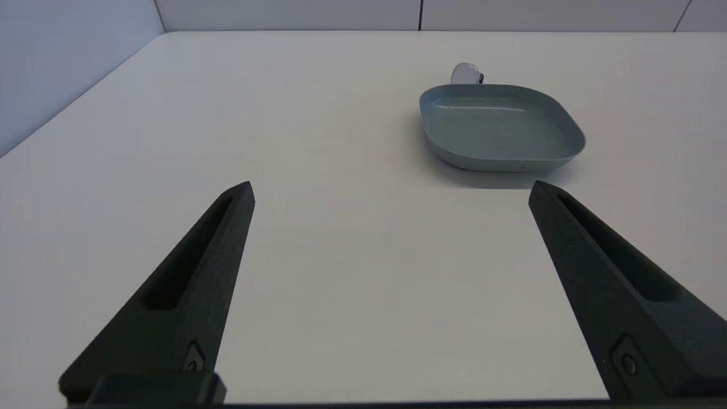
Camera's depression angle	41 degrees
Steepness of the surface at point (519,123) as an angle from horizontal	3 degrees
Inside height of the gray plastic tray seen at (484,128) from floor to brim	1.9cm
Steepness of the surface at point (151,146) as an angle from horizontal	0 degrees
